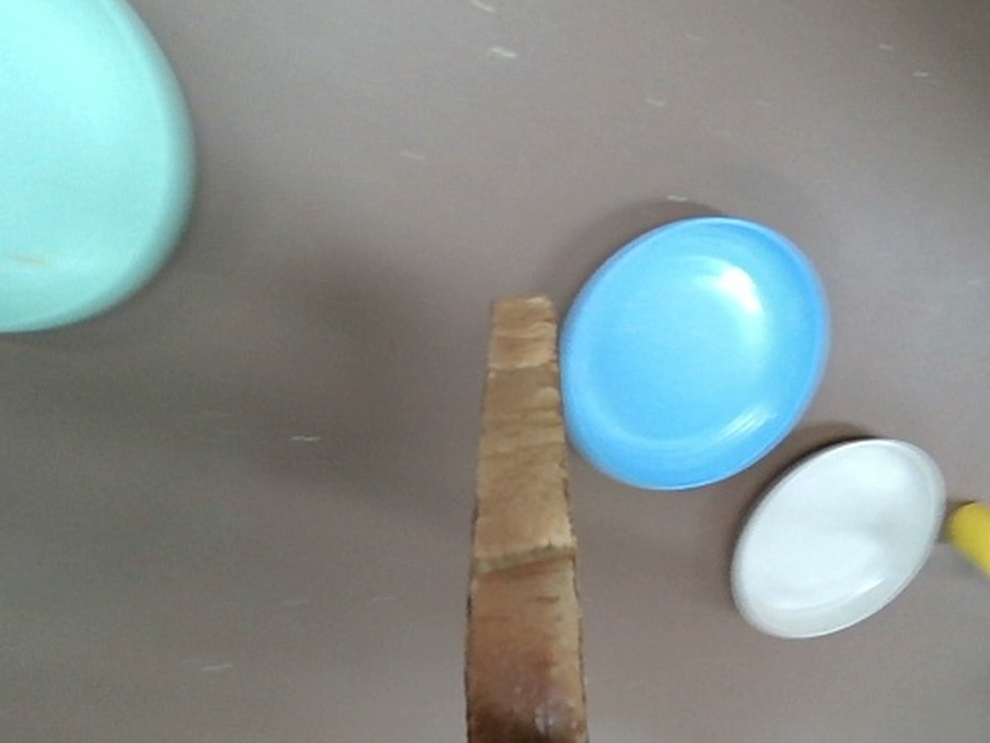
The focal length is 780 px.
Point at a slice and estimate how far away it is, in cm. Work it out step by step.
Location: (525, 584)
Opposite edges: (472, 555), (575, 555)
Apparent span = 575 - 472 = 103 px
Physical span ~ 1.7 cm
Depth = focal length * physical span / apparent span = 780 * 1.7 / 103 = 12.9 cm
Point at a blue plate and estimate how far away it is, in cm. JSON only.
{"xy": [695, 352], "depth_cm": 54.9}
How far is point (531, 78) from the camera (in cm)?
44.6
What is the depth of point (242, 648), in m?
0.563
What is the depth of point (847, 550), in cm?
70.4
